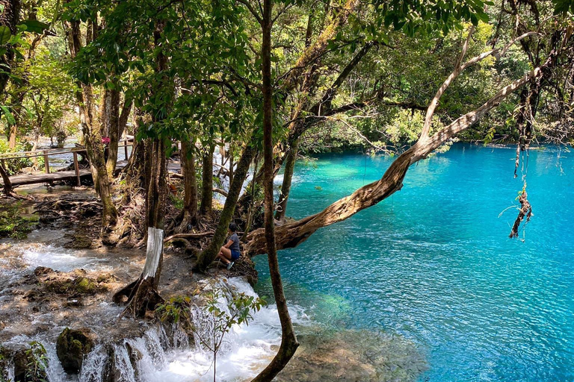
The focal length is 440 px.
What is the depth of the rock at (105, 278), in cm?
748.4
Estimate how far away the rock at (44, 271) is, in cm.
750.8
